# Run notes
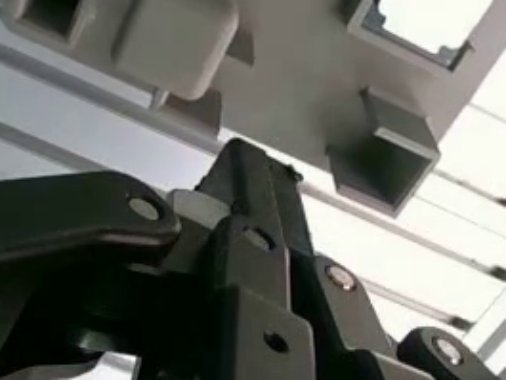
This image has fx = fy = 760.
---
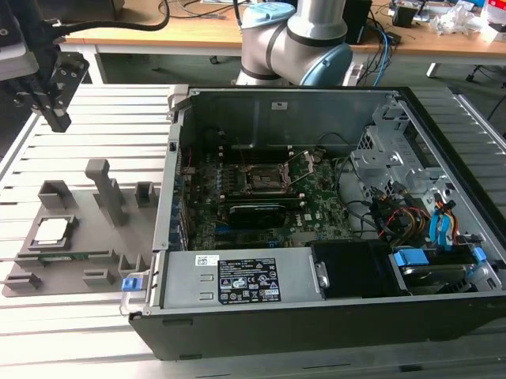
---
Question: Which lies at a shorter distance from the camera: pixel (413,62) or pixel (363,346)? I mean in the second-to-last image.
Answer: pixel (363,346)

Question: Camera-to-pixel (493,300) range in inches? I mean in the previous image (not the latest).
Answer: 17.3

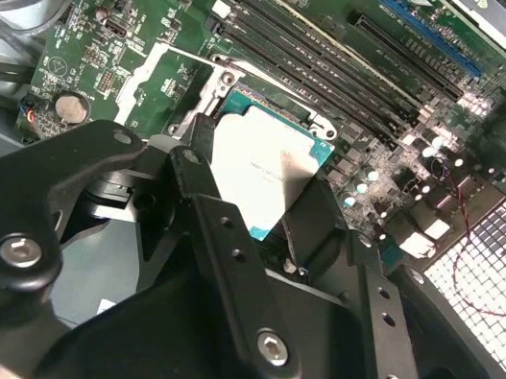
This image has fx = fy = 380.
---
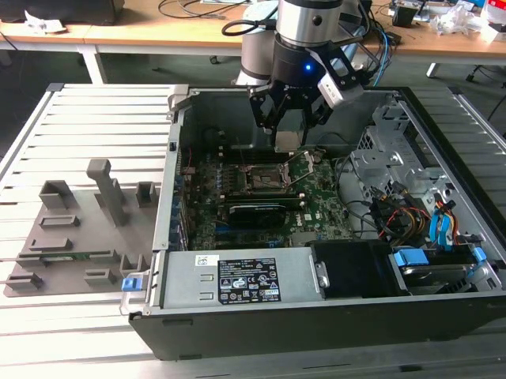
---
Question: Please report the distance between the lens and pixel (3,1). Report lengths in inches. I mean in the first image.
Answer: 13.7

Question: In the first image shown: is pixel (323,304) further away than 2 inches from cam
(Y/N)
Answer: Y

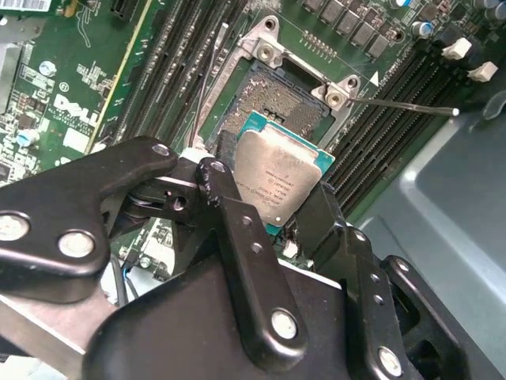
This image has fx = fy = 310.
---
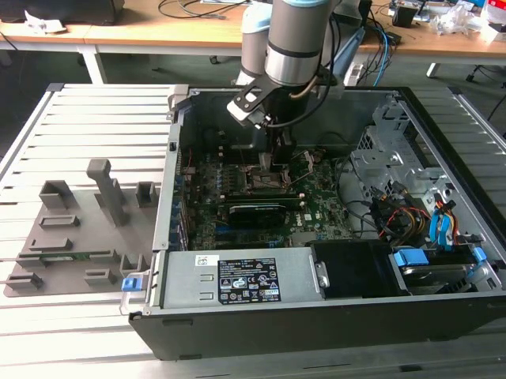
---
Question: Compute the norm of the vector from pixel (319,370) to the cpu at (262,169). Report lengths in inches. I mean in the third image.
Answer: 3.3

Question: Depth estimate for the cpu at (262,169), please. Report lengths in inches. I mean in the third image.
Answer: 5.8

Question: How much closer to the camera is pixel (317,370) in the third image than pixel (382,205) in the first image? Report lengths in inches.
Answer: 11.1

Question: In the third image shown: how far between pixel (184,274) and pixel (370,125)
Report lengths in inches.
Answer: 8.8

